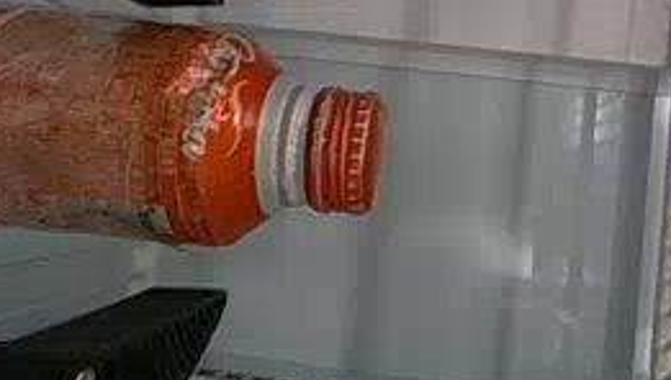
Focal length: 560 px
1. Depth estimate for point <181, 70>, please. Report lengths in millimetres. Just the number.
150
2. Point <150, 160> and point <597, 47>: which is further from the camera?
point <597, 47>
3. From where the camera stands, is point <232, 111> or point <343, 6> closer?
point <232, 111>
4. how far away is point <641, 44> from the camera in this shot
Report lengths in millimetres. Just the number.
277
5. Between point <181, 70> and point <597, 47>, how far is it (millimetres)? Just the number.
230
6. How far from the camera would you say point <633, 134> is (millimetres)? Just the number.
289
